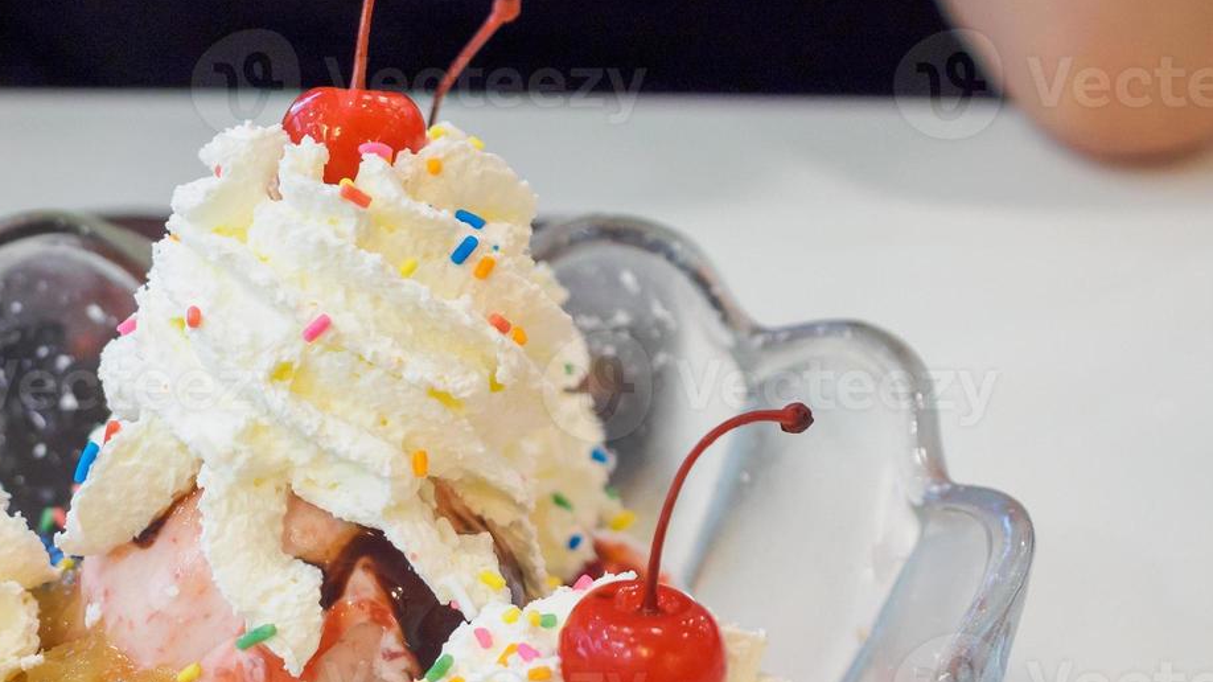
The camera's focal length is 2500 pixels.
the whipped cream swirl near (349,377) width estimate (mm): 69
the ice cream sundae depth (from camera) (mm): 325
